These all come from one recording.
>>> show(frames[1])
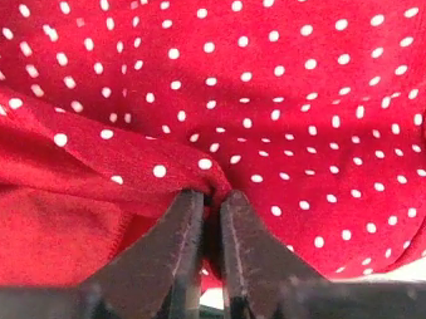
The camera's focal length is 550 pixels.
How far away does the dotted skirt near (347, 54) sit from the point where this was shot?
Somewhere near 202 mm.
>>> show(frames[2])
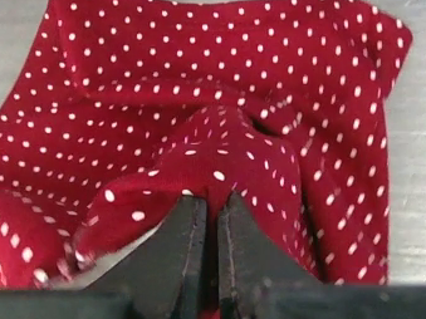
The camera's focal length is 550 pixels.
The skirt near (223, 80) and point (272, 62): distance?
About 31 mm apart.
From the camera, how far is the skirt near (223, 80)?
Around 325 mm.
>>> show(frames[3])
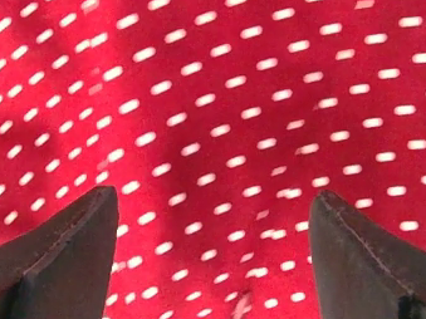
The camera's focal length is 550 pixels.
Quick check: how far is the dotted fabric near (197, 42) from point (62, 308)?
Somewhere around 121 mm.
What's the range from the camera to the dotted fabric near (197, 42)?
196 mm or so.
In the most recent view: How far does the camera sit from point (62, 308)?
Roughly 99 mm.
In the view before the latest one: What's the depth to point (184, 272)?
89 mm, roughly.
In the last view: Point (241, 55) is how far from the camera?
193 mm, roughly.
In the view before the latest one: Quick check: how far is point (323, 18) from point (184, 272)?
Around 254 mm, point to point.
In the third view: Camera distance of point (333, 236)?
The depth is 116 mm.
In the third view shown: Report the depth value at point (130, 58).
I'd estimate 204 mm.
